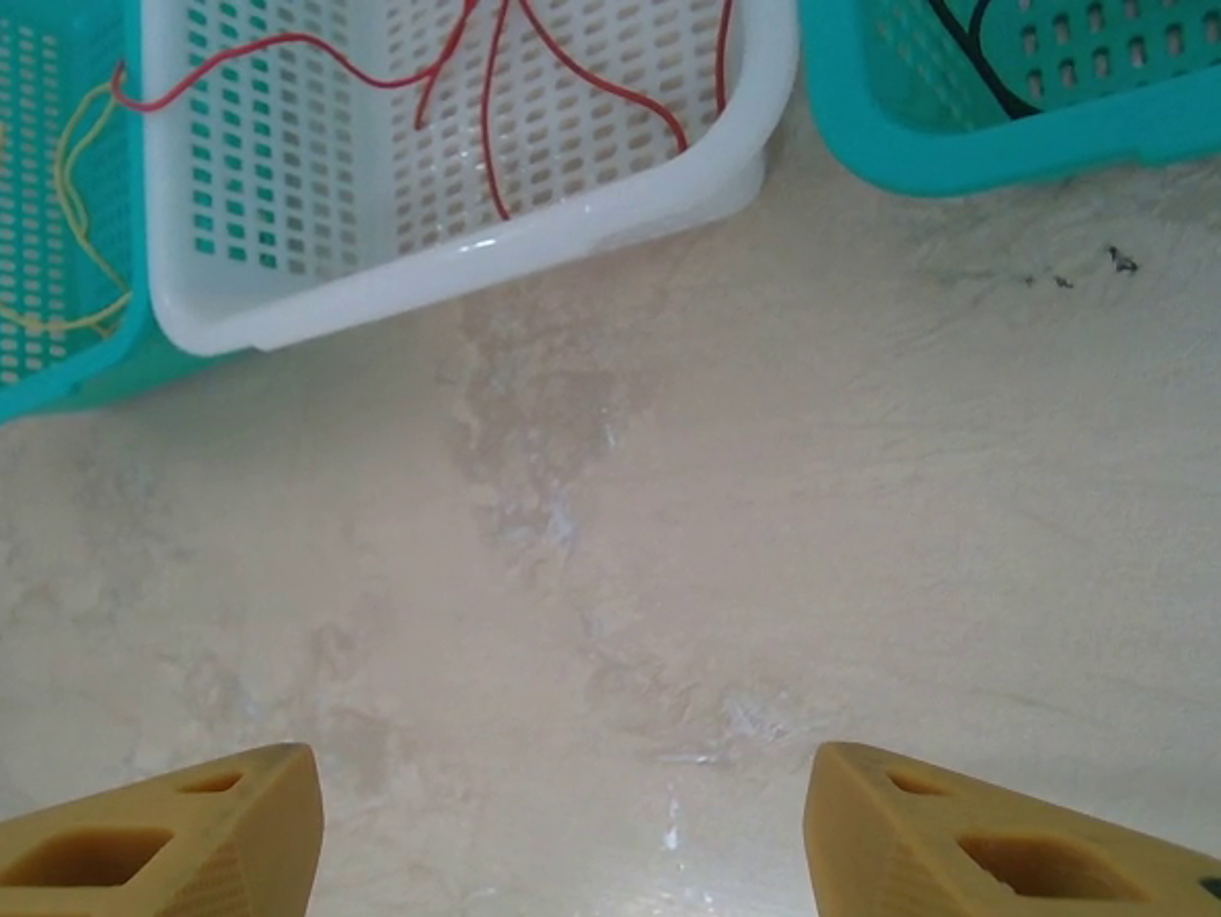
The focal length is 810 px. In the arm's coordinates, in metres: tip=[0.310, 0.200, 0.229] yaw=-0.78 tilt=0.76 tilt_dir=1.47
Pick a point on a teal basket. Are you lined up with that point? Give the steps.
Teal basket: at (1119, 72)
Where the gripper would land if lowered vertically: (889, 640)
Error right in the picture ≈ 0.075 m
Error up in the picture ≈ 0.177 m
Picture right, in the arm's axes = (cos(yaw), sin(yaw)) = (cos(-0.78), sin(-0.78)) = (0.711, -0.703)
Picture up, in the arm's axes = (-sin(yaw), cos(yaw)) = (0.703, 0.711)
Move = error right × picture right + error up × picture up = 0.075 × (0.711, -0.703) + 0.177 × (0.703, 0.711) = (0.178, 0.073) m
New position = tip + move = (0.310, 0.200) + (0.178, 0.073) = (0.488, 0.273) m
Length of the move = √(0.178² + 0.073²) = 0.192 m
Lined up (within 0.02 m)? 0.192 ≥ 0.02, so no
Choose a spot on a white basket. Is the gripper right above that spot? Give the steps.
White basket: at (309, 216)
Where the gripper would land if lowered vertically: (889, 640)
Error right in the picture ≈ -0.239 m
Error up in the picture ≈ 0.187 m
Picture right, in the arm's axes = (cos(yaw), sin(yaw)) = (cos(-0.78), sin(-0.78)) = (0.711, -0.703)
Picture up, in the arm's axes = (-sin(yaw), cos(yaw)) = (0.703, 0.711)
Move = error right × picture right + error up × picture up = -0.239 × (0.711, -0.703) + 0.187 × (0.703, 0.711) = (-0.038, 0.301) m
New position = tip + move = (0.310, 0.200) + (-0.038, 0.301) = (0.272, 0.501) m
Length of the move = √((-0.038)² + 0.301²) = 0.303 m
Lined up (within 0.02 m)? 0.303 ≥ 0.02, so no
